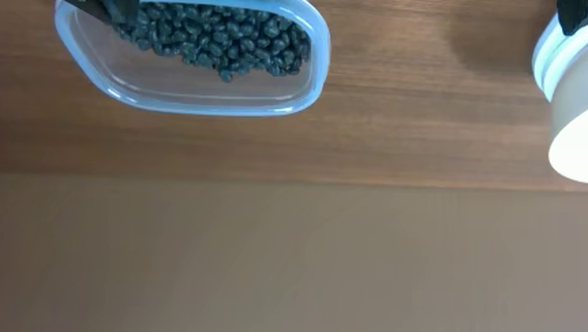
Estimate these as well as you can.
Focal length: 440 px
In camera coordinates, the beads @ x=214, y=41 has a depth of 11.7 in.
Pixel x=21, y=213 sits 24.4 in from the camera.
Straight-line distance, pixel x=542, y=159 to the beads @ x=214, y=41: 17.3 in.
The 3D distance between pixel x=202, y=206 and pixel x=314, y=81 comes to 14.4 in.
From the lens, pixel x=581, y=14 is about 3.1 in away.
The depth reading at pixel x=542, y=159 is 20.9 in.
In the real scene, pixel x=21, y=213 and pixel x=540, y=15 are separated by 25.5 in, point to point.
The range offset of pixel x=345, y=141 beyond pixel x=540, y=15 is 7.7 in.
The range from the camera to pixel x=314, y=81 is 11.9 in.
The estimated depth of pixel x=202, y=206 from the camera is 24.4 in.
